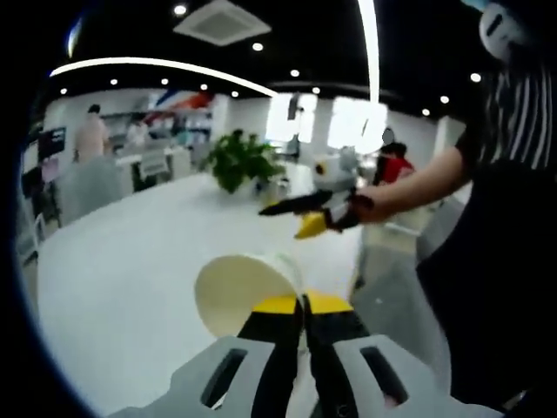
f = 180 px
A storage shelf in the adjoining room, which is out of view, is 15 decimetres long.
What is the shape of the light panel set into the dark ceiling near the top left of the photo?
Roughly rectangular
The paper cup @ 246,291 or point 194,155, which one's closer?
paper cup @ 246,291
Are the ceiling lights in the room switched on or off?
The ceiling lights are switched on.
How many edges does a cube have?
Twelve edges
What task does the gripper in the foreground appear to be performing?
The gripper appears to be grasping or handling a pale cup over a white table.
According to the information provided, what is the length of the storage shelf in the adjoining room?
15 decimetres
